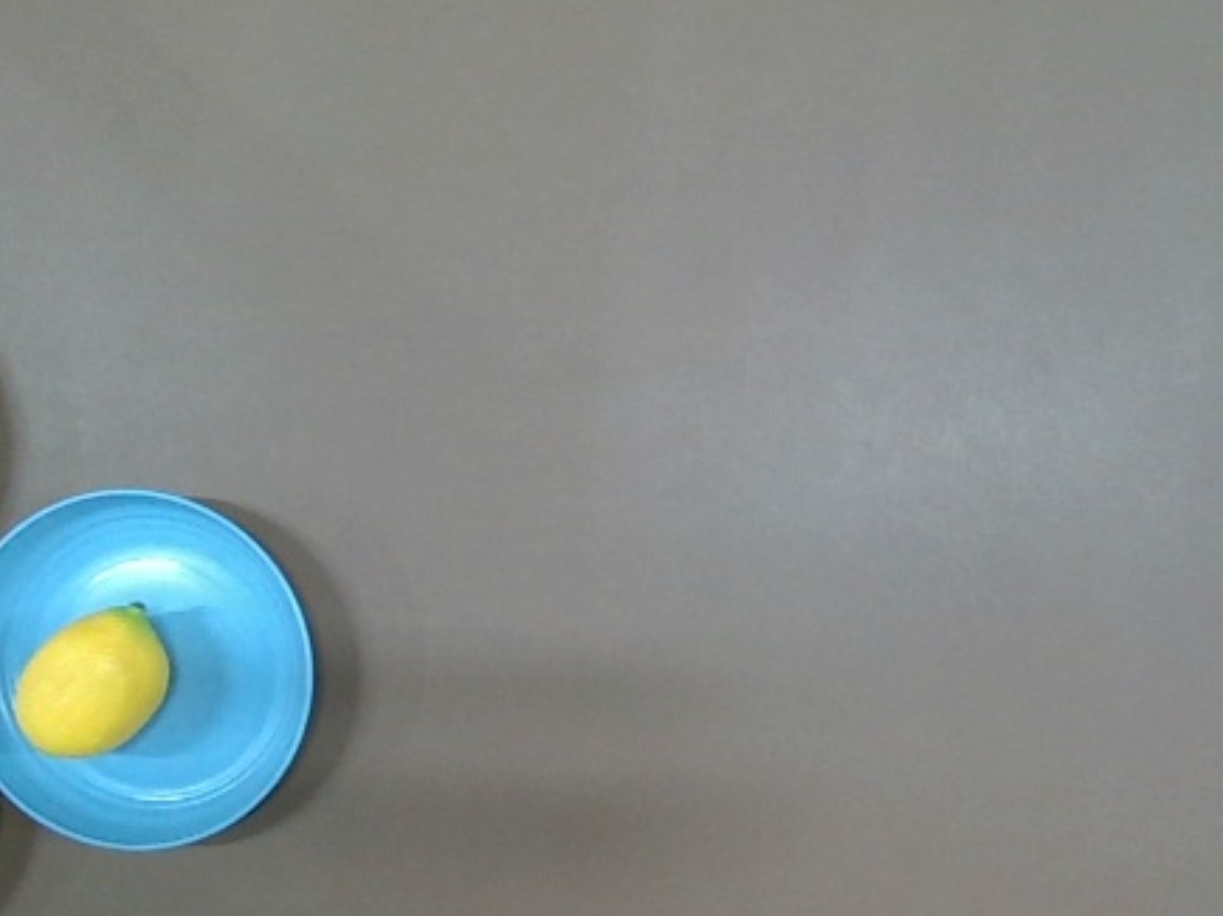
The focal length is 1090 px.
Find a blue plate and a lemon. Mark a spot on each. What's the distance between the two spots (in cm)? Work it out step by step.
Blue plate: at (221, 742), depth ≈ 61.2 cm
Lemon: at (97, 680), depth ≈ 56.4 cm
Gap in the image plane ≈ 5.8 cm
Depth gap = 61.2 - 56.4 = 4.8 cm
Straight-line distance = sqrt(gap in the image plane^2 + depth gap^2) = sqrt(5.8^2 + 4.8^2) = 7.5 cm
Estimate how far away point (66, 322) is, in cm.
60.1
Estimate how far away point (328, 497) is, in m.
0.606
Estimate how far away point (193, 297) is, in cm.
59.9
